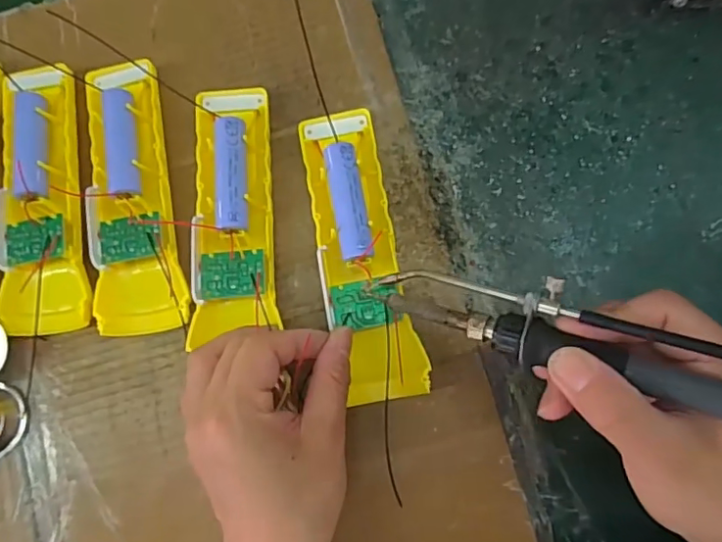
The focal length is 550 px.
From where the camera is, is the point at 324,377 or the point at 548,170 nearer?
the point at 324,377

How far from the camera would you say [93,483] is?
1.014ft

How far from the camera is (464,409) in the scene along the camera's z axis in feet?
0.980

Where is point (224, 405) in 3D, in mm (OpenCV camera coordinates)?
(-57, 56, 229)

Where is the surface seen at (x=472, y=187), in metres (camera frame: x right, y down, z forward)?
(0.065, -0.048, 0.317)

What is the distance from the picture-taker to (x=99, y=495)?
30.8 cm

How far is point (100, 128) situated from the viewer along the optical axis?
1.017 feet

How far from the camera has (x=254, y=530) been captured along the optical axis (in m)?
0.232

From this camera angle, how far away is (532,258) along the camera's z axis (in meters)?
0.310

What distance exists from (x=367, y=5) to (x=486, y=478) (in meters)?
0.277

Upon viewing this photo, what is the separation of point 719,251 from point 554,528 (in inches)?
6.84

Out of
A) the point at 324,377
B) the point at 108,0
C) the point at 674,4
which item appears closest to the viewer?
the point at 324,377

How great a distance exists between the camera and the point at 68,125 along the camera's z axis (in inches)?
12.65

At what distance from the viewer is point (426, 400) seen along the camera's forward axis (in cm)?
30.3

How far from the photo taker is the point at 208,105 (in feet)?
1.036

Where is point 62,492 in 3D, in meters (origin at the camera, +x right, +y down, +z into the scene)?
(-0.168, 0.124, 0.309)

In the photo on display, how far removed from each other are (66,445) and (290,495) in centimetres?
15.9

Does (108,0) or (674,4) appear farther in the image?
(108,0)

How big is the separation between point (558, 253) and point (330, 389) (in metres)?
0.150

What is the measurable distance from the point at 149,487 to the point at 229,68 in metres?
0.248

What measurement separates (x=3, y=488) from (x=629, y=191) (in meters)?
0.385

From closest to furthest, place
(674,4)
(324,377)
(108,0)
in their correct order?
(324,377) < (674,4) < (108,0)

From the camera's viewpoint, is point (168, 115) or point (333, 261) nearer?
point (333, 261)
